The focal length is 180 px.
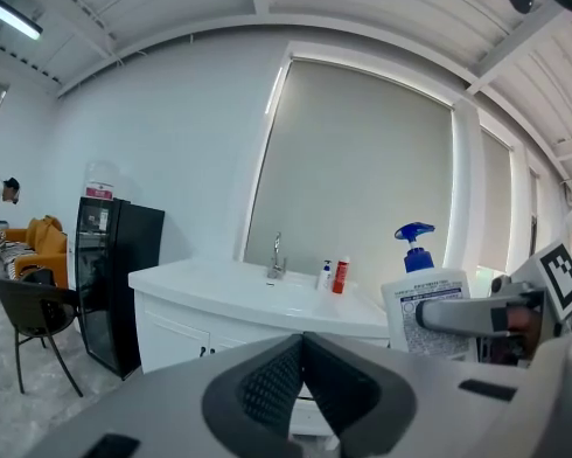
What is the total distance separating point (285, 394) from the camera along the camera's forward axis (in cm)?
7.4

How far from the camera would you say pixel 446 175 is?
3.790ft

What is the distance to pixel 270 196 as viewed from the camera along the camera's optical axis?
47.00 inches

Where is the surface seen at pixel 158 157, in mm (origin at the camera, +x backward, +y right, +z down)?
(-1106, -922, -528)

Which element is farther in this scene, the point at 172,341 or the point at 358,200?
the point at 358,200

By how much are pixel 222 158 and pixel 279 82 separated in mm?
804

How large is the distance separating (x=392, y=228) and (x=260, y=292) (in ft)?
3.36

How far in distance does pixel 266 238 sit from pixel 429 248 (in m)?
1.25

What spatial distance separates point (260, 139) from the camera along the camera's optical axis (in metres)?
1.13

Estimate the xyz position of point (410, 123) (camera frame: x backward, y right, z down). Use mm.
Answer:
(-1200, 1041, -946)

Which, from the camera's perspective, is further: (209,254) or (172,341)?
(209,254)

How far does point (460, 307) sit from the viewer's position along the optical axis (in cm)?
9.3

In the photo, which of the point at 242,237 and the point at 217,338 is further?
the point at 242,237

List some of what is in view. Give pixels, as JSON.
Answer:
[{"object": "strip light", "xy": [9, 16]}, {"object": "pale window blind", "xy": [361, 168]}]

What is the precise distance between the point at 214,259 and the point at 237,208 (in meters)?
0.34

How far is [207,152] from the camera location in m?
1.08

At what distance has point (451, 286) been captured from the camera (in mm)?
119

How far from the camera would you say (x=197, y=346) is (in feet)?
1.76
